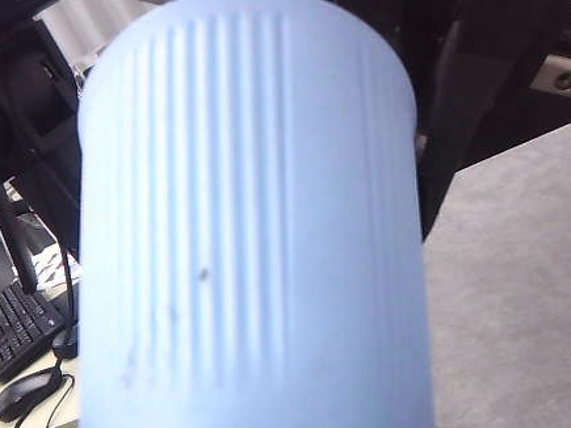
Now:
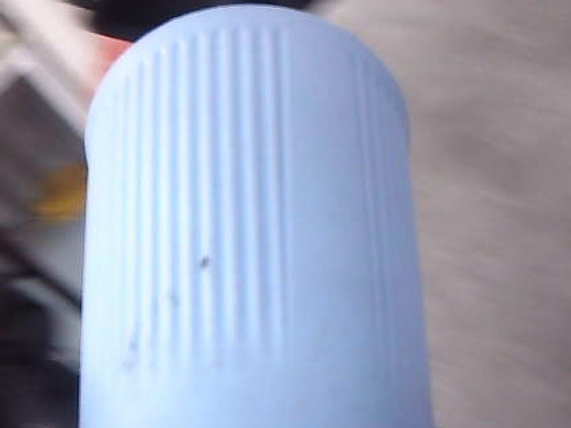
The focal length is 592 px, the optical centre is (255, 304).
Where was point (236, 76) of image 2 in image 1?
moved
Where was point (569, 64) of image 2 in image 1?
out of view
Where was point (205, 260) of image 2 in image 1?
moved
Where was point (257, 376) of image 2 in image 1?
moved
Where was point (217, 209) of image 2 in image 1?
moved
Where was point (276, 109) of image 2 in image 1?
moved
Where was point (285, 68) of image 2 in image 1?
moved
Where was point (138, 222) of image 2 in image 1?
moved
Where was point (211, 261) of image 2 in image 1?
moved
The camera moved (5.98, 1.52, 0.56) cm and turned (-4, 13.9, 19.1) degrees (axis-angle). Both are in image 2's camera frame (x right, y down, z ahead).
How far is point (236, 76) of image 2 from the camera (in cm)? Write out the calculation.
Same point in image 1: it moved, so can't triangulate
Depth by eye ≈ 8.5 cm
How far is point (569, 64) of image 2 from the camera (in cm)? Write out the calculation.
Same point in image 1: out of view, so can't triangulate
Depth by eye ≈ 46.6 cm
